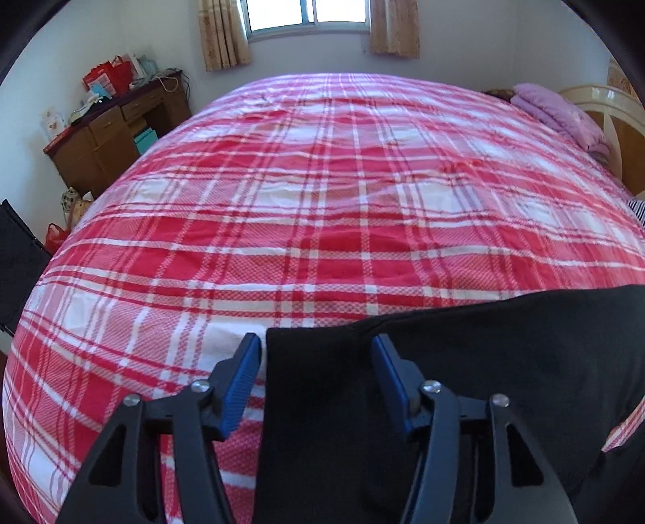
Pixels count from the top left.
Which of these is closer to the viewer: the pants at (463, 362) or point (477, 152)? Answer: The pants at (463, 362)
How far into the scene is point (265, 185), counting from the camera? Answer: 25 cm
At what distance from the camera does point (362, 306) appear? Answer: 16 cm
